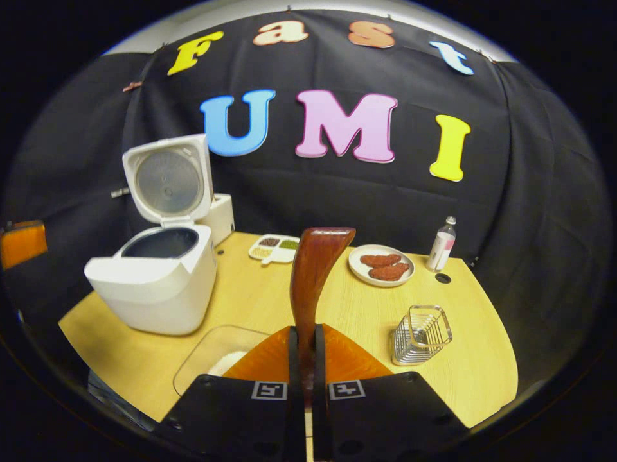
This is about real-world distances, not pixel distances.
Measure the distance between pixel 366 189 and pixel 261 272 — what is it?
19.67 inches

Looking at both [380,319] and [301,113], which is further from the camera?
[301,113]

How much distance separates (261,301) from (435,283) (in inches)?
18.90

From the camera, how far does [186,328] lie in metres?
0.29

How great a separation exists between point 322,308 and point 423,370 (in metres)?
0.27

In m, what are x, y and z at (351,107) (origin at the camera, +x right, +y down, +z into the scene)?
(0.161, -0.515, 0.616)

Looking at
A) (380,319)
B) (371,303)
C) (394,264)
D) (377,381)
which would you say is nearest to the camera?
(377,381)

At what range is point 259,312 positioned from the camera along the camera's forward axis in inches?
15.96

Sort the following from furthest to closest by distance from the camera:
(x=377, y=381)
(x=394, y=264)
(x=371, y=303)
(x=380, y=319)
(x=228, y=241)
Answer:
(x=228, y=241)
(x=394, y=264)
(x=371, y=303)
(x=380, y=319)
(x=377, y=381)

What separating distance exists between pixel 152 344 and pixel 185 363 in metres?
0.10

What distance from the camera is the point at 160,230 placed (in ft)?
1.47

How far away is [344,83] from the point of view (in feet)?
1.88

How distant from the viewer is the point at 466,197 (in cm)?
67.3

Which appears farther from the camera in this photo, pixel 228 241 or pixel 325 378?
pixel 228 241

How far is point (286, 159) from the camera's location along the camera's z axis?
2.417 feet

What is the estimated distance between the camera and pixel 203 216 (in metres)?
0.48

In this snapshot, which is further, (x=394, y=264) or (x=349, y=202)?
(x=349, y=202)

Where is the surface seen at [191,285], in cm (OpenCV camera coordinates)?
(-20.6, 10.8, 30.9)

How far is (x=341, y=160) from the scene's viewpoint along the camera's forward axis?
0.71 meters

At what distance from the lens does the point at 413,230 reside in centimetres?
77.5

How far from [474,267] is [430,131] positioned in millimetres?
742

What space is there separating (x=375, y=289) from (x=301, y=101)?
761mm

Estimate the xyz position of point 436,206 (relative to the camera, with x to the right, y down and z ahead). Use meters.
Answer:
(0.521, -0.117, 0.716)
